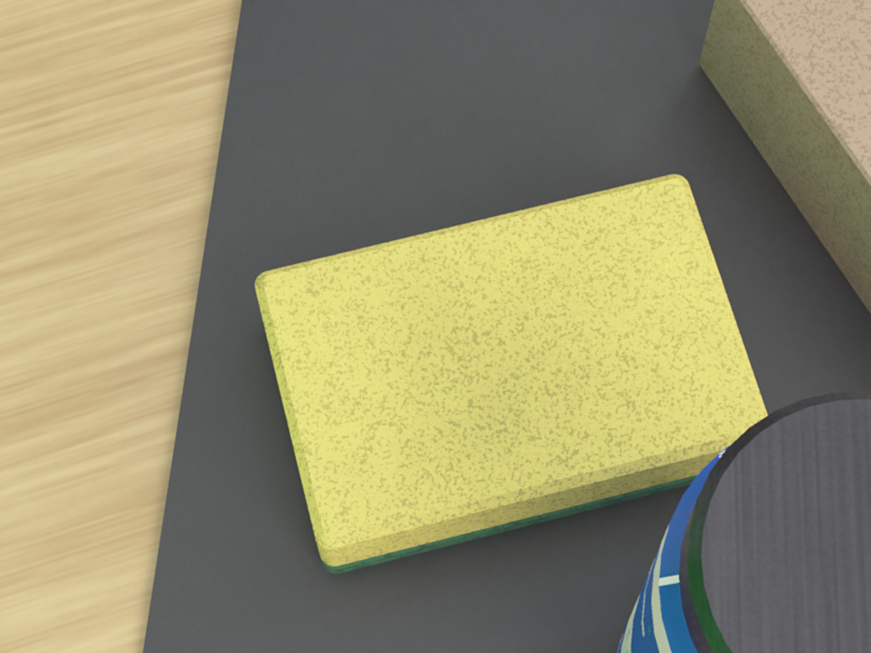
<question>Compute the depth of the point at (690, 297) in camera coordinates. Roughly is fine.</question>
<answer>41 cm.</answer>
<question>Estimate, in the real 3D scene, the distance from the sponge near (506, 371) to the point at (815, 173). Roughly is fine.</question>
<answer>9 cm.</answer>
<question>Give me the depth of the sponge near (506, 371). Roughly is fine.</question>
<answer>40 cm.</answer>
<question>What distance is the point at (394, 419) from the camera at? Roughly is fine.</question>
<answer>40 cm.</answer>
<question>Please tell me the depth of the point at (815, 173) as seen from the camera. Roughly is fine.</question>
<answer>42 cm.</answer>
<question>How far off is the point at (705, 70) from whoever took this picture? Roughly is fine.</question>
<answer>45 cm.</answer>
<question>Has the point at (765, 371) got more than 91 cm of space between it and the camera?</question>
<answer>Nope.</answer>
